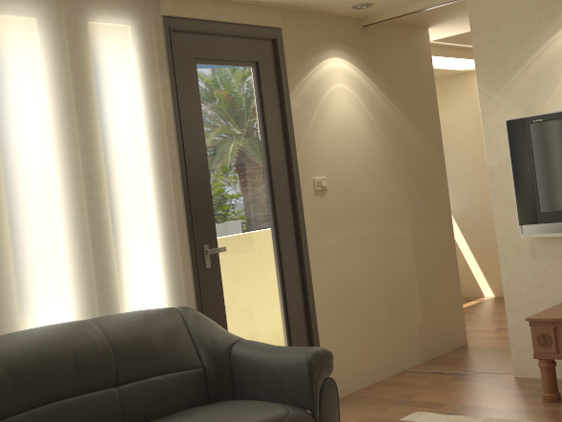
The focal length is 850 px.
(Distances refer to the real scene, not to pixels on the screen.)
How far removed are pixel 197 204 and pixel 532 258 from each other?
2.19 m

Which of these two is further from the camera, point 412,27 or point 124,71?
point 412,27

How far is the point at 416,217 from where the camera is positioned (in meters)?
6.49

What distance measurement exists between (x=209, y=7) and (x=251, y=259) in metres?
1.54

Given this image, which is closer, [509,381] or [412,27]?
[509,381]

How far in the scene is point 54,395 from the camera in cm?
362

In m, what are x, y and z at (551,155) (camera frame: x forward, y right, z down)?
(5.12, 1.66, -0.34)

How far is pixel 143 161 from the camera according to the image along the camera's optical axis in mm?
4586

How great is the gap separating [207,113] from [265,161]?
534 mm

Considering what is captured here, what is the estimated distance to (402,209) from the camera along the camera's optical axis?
20.8 feet

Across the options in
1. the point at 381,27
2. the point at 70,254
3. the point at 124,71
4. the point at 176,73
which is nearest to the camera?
the point at 70,254

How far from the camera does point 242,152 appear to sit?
17.2 feet

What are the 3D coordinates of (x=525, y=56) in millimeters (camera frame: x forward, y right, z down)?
(5293, 1561, -984)

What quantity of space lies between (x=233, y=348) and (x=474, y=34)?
270 cm

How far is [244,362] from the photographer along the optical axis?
4.18 m

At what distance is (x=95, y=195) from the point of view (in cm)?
435

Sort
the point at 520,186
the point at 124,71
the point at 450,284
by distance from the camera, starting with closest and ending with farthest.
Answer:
the point at 124,71, the point at 520,186, the point at 450,284

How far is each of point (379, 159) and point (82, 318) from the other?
107 inches

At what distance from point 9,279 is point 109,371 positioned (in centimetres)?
65

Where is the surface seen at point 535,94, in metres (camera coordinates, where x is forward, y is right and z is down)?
(5.27, 1.62, -0.74)

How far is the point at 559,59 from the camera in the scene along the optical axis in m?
5.14

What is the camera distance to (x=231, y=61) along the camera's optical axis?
5.21 meters

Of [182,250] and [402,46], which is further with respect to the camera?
[402,46]
